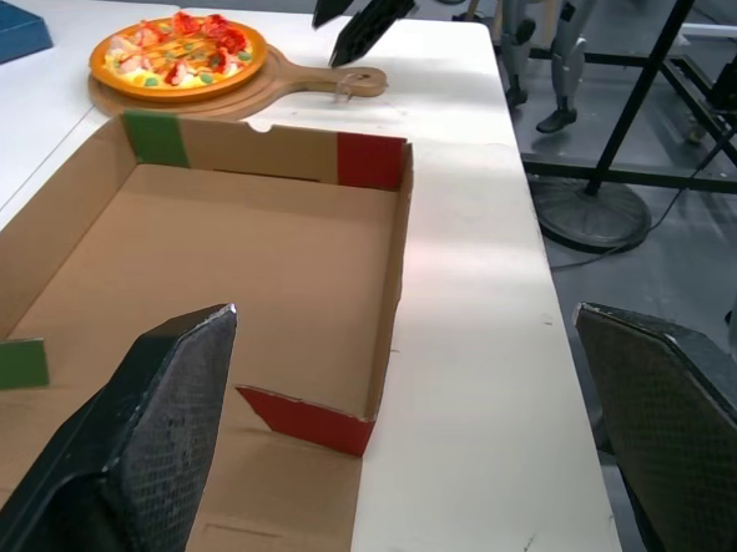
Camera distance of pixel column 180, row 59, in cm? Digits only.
45.9
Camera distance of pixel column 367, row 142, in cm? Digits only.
35.0
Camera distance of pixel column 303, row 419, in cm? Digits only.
21.9
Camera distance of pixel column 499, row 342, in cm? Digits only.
29.2
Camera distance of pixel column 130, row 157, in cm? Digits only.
38.1
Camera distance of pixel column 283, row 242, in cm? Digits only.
33.7
